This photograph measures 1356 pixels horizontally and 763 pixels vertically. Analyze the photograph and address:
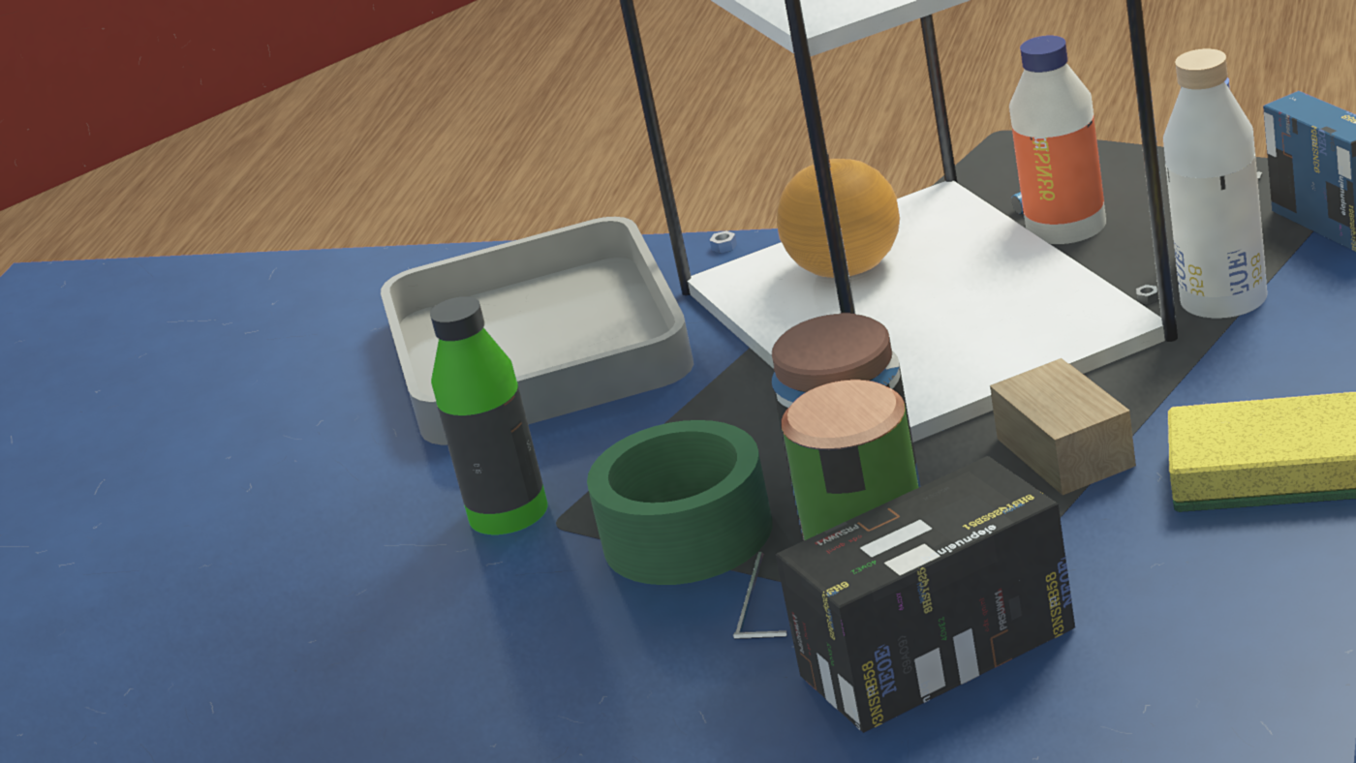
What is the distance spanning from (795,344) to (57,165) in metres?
3.437

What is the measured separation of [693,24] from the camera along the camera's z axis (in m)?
4.747

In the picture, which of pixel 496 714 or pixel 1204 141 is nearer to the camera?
pixel 496 714

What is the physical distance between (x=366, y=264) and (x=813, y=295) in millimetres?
380

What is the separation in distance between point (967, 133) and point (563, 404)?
2546mm

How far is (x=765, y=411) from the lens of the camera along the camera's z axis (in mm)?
1622

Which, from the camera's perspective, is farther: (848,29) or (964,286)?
(964,286)

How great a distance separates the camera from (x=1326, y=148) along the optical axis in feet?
5.383

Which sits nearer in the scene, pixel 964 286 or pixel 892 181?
pixel 964 286

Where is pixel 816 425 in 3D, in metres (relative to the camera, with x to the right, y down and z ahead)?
(0.073, 0.023, 1.355)

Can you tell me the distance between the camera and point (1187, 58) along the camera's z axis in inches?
61.53

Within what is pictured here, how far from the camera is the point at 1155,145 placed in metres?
1.538

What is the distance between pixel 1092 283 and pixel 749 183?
8.088 ft

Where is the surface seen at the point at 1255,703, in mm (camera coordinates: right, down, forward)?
(287, 160, 1283)

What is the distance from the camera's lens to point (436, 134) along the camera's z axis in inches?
178.28

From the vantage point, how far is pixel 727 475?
1471 mm

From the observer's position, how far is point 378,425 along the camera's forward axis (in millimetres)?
1703
